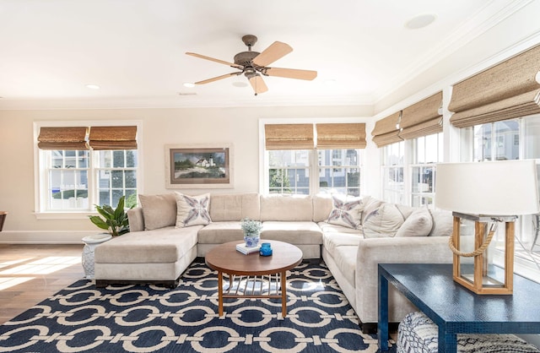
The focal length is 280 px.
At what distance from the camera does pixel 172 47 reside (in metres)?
2.79

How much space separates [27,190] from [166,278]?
375 centimetres

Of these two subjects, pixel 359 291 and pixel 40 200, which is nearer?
pixel 359 291

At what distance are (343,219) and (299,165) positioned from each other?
1.37 m

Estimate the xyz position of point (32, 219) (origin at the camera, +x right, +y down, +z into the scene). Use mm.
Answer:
(-4174, 764, 4895)

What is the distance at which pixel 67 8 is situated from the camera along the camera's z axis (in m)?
2.09

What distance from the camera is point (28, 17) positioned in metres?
2.21

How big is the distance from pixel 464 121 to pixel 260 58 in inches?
71.8

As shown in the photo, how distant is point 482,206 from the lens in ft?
4.57

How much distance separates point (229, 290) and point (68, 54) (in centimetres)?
297

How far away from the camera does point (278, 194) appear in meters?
4.69

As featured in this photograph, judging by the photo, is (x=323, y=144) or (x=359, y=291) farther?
(x=323, y=144)

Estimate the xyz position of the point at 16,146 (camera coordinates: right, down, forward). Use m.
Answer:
(-4.43, -0.52, 4.87)

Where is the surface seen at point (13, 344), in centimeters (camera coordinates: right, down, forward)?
(-189, 124, 205)

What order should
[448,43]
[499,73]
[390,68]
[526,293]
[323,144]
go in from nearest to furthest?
1. [526,293]
2. [499,73]
3. [448,43]
4. [390,68]
5. [323,144]

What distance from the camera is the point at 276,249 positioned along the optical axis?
285 cm

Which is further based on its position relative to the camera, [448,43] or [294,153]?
[294,153]

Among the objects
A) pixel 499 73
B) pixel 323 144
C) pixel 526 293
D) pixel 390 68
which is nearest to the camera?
pixel 526 293

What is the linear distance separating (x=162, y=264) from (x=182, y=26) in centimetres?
235

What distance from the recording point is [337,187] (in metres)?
4.89

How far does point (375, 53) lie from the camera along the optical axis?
2961 millimetres

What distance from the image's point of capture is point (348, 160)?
489 cm

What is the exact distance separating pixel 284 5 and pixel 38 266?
14.4 ft
